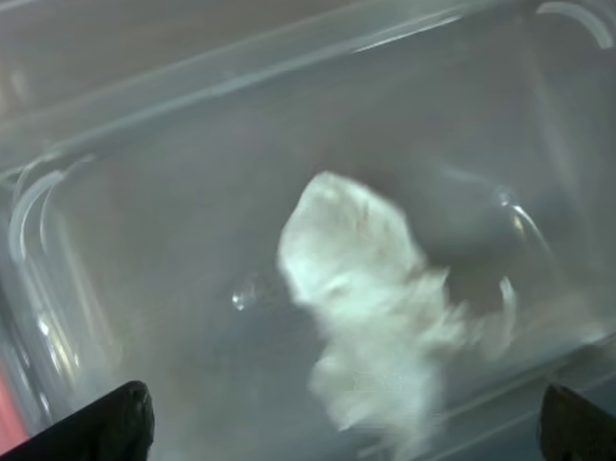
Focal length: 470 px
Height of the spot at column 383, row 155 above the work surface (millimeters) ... 0
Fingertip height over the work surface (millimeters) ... 98
